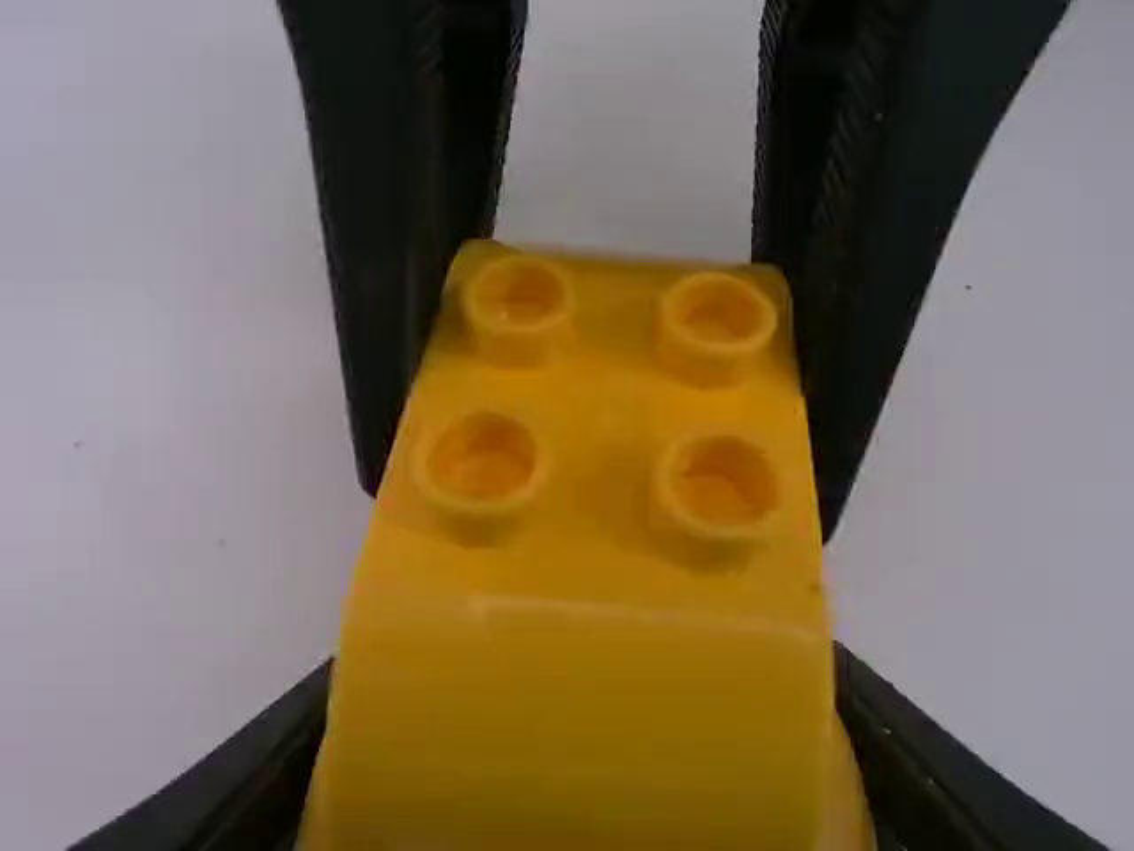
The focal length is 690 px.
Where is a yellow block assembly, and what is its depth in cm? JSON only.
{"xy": [585, 663], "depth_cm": 4.9}
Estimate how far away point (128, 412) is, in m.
0.129
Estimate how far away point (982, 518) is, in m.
0.123
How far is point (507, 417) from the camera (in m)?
0.056
